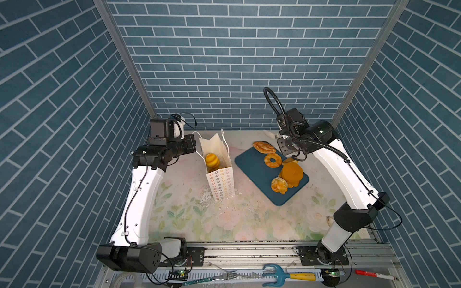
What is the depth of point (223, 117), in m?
1.195
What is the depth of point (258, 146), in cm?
109.4
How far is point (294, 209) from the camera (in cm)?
89.2
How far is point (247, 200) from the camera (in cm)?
92.2
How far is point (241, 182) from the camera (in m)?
0.993
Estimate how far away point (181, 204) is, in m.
0.904
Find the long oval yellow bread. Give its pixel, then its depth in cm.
(212, 162), 89.7 cm
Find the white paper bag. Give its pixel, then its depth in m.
(219, 170), 0.729 m
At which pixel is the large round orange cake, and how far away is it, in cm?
(292, 172), 92.3 cm
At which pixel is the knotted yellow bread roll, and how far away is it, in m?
(279, 184), 0.893 m
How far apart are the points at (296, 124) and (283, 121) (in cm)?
4.1
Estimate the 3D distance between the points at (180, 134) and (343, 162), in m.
0.495
